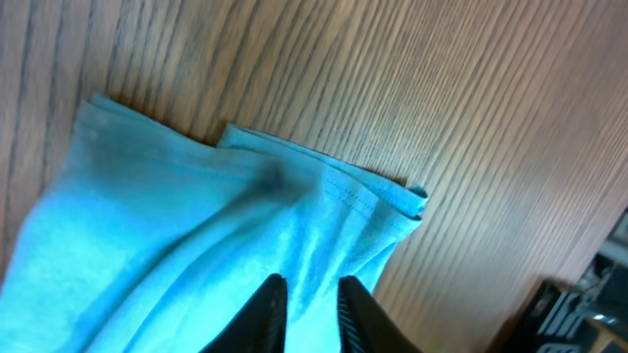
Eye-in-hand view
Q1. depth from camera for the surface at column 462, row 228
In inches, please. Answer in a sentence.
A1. The depth of the surface at column 462, row 228 is 10.2 in.

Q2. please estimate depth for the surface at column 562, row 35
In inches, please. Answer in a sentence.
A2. The estimated depth of the surface at column 562, row 35 from the camera is 8.9 in.

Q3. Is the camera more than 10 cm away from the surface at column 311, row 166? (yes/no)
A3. Yes

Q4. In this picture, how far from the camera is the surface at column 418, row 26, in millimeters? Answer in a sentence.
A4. Relative to the camera, the surface at column 418, row 26 sits at a depth of 188 mm.

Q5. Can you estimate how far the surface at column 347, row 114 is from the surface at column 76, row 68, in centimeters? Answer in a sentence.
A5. The estimated distance from the surface at column 347, row 114 to the surface at column 76, row 68 is 13.8 cm.

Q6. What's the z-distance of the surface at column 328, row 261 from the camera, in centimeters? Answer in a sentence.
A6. The surface at column 328, row 261 has a depth from the camera of 21.1 cm.

